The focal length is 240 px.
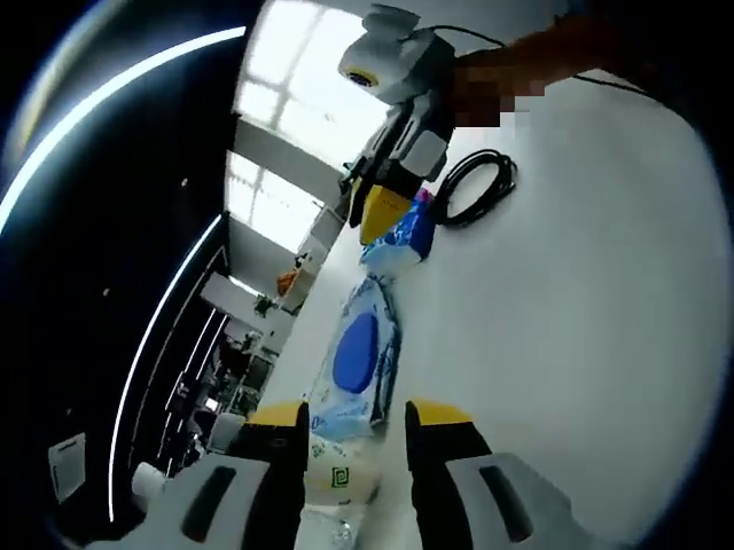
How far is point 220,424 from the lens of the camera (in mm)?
1938

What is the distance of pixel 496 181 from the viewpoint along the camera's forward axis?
0.217 meters

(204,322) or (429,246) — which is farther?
(204,322)

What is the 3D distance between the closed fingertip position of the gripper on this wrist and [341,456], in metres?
0.086

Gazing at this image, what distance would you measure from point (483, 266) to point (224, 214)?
16.230 ft

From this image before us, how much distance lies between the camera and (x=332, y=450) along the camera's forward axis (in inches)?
6.10

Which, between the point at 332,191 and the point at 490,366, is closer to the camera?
the point at 490,366

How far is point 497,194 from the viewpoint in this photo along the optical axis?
216mm

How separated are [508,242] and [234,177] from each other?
425.3cm

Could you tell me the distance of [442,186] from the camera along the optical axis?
13.28 inches

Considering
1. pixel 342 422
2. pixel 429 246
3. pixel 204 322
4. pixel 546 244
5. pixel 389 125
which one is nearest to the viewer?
pixel 546 244

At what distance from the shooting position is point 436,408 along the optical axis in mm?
97

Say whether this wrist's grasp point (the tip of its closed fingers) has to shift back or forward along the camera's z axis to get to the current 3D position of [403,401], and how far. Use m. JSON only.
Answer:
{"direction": "forward", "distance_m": 0.075}

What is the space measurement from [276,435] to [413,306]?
8.71 inches

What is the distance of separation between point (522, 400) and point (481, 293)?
0.101 m

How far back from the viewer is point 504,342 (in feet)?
0.470

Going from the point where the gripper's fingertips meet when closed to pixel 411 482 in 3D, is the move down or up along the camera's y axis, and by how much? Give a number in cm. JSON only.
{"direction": "down", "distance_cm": 9.2}

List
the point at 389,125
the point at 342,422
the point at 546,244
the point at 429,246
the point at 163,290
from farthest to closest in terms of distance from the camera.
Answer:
the point at 163,290 > the point at 429,246 > the point at 342,422 > the point at 389,125 > the point at 546,244

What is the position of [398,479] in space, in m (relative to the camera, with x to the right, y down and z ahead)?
(0.027, 0.149, 0.146)

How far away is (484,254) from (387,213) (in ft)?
0.340

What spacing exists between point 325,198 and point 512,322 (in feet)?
11.186

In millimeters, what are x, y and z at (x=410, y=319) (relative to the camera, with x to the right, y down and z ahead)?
(51, 33, 265)

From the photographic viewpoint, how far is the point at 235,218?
4.116 metres

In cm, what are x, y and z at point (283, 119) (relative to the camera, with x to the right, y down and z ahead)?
(-99.6, -211.1, 235.2)

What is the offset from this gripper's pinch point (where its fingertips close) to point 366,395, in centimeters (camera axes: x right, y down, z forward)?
(0.5, 5.3, 9.6)

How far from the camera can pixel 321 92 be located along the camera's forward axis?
1970mm

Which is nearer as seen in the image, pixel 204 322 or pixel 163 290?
pixel 163 290
